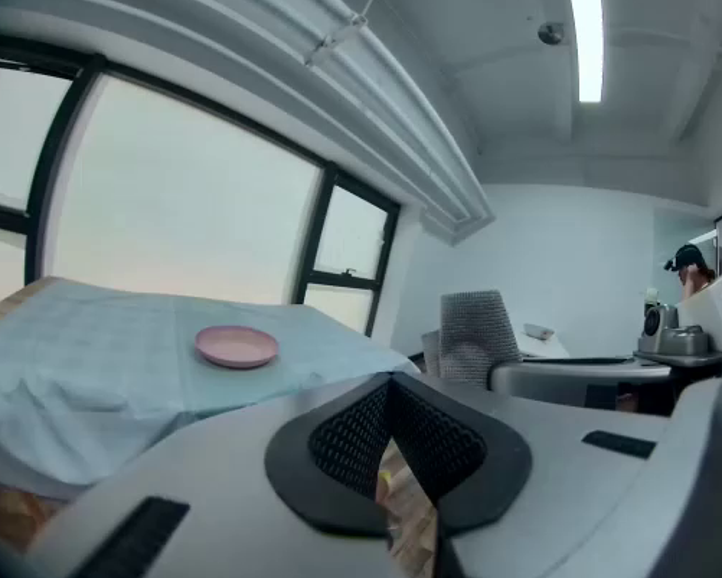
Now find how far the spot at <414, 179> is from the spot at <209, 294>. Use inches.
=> approx. 72.5 inches
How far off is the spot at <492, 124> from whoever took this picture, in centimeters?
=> approx. 194.6 centimeters
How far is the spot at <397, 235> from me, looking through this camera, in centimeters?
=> approx. 211.1 centimeters
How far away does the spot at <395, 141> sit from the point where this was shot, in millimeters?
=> approx. 1362 millimeters
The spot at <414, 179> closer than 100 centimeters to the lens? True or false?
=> false
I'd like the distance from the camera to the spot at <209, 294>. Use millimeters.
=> approx. 1260 millimeters
